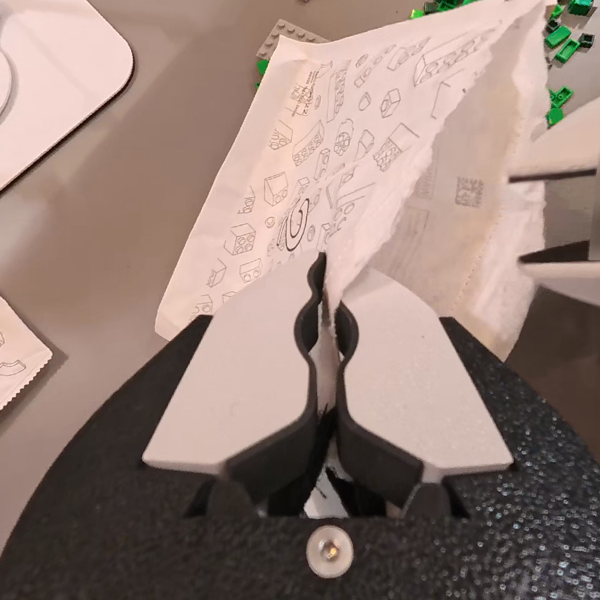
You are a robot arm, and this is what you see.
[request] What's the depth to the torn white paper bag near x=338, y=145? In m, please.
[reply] It's roughly 0.152 m from the lens.
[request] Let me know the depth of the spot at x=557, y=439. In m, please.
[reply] I'd estimate 0.066 m.
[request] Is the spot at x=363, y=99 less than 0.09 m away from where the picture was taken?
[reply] no
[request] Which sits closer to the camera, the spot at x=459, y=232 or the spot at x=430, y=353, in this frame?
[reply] It's the spot at x=430, y=353.
